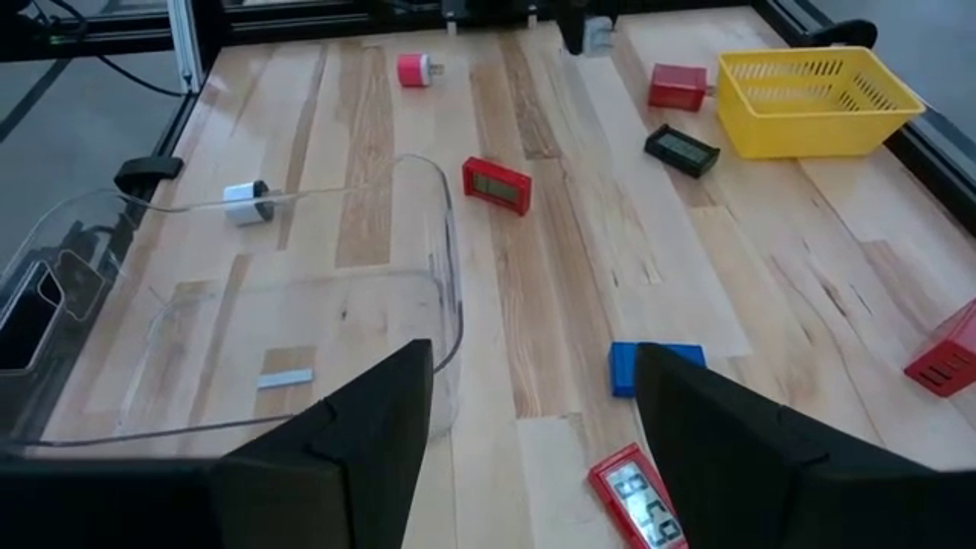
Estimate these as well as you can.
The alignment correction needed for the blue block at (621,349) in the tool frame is 0.082 metres right and 0.112 metres down.
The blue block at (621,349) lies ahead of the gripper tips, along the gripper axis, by 0.207 metres.
